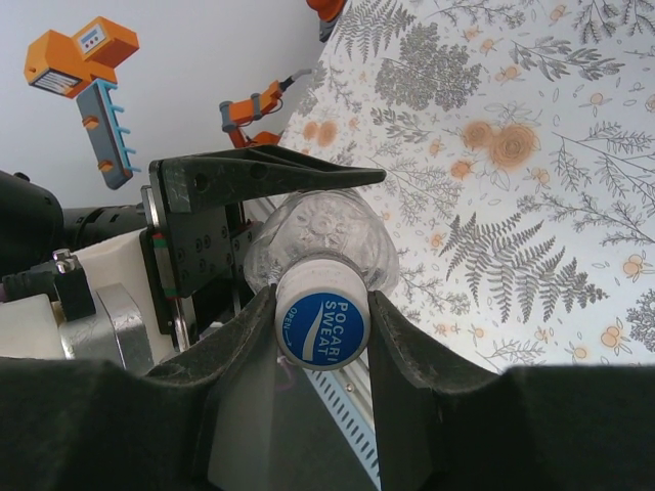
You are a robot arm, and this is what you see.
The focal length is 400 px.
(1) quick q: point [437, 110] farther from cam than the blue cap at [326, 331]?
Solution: yes
